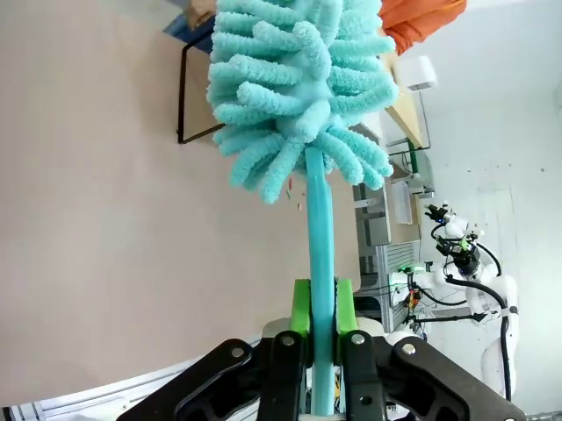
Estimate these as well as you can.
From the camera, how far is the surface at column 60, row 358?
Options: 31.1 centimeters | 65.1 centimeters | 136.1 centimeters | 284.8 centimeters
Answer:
31.1 centimeters
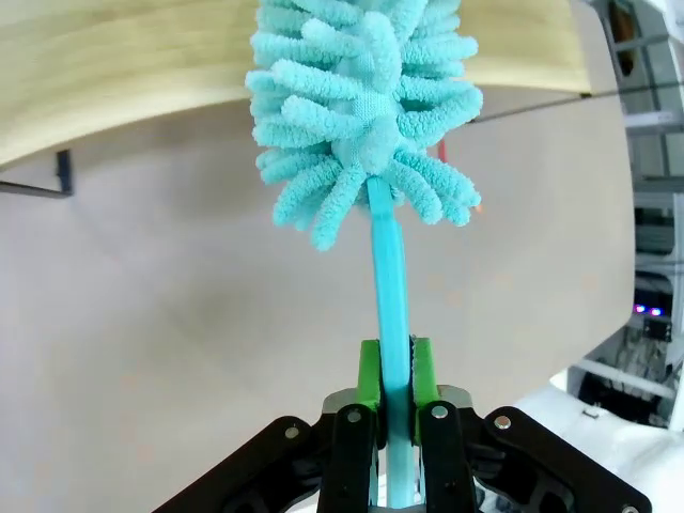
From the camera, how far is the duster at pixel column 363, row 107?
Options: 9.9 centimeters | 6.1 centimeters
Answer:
9.9 centimeters
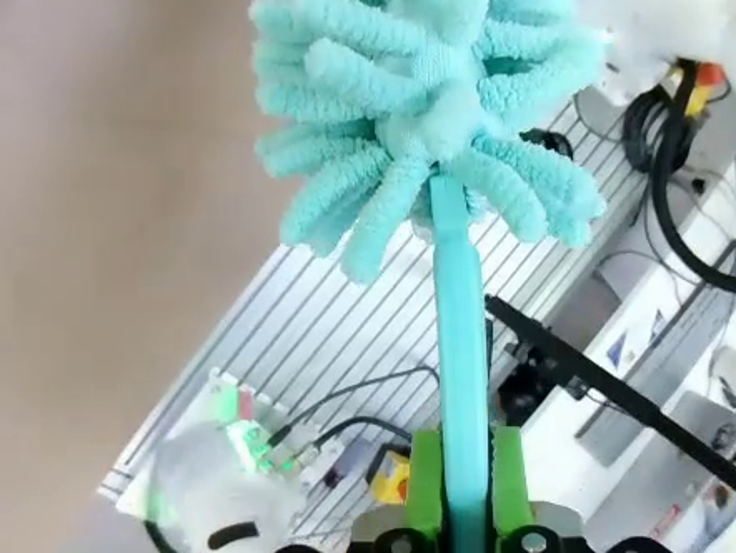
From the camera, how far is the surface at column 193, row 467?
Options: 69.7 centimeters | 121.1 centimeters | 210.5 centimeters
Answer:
69.7 centimeters
